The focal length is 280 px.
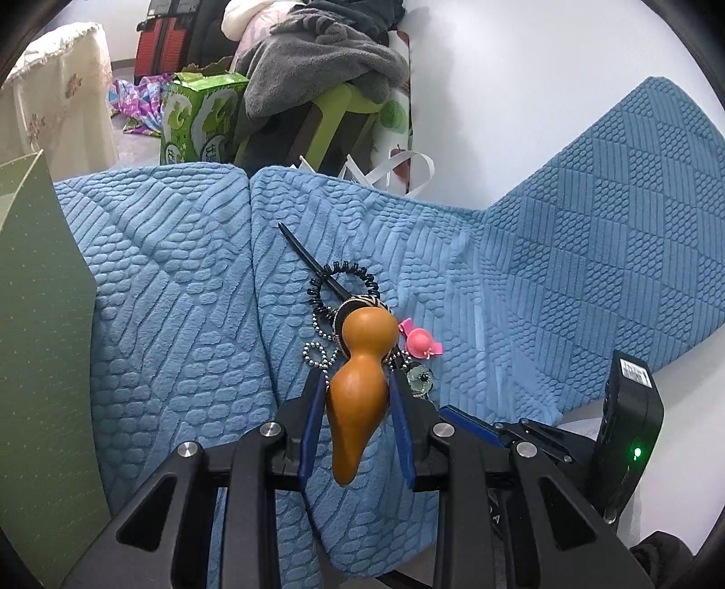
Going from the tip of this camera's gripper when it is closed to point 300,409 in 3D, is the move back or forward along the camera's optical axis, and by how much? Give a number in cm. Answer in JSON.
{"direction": "back", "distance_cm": 3.9}

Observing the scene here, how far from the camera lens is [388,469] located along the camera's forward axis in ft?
0.527

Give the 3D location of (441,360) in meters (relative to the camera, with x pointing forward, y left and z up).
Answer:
(0.236, -0.075, -0.050)

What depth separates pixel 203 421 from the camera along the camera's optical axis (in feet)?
0.422

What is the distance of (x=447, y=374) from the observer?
0.232 m

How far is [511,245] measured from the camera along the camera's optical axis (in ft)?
1.223

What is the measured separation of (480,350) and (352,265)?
6.39 inches

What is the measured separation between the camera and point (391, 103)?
59.7 cm

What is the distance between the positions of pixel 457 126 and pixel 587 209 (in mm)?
391

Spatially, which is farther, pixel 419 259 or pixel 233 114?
pixel 233 114

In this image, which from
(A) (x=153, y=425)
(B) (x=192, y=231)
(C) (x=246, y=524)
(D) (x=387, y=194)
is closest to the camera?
(C) (x=246, y=524)

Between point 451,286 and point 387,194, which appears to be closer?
point 451,286

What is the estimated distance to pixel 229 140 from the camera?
2.048 feet

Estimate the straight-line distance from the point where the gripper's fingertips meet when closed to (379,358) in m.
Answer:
0.014

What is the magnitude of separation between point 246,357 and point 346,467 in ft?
0.288

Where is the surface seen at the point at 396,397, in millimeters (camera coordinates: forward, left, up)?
(100, -15, -35)

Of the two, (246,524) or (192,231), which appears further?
(192,231)

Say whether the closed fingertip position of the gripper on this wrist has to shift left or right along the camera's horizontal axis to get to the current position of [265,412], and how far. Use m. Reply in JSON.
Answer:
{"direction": "left", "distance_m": 0.051}

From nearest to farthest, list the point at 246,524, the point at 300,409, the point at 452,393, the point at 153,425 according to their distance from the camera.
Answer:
the point at 246,524 < the point at 300,409 < the point at 153,425 < the point at 452,393

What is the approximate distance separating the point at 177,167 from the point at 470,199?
54.3 cm

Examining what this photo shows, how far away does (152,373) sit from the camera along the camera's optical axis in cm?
12.5

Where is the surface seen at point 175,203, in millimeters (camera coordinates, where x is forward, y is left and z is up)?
(181, 146, 82)

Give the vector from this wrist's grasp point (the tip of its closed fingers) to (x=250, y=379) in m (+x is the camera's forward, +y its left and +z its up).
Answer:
(0.022, 0.062, -0.010)

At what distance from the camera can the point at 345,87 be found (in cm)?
42.4

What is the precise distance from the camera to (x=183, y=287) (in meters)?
0.159

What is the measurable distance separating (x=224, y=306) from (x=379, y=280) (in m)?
0.130

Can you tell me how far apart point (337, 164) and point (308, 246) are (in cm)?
47.1
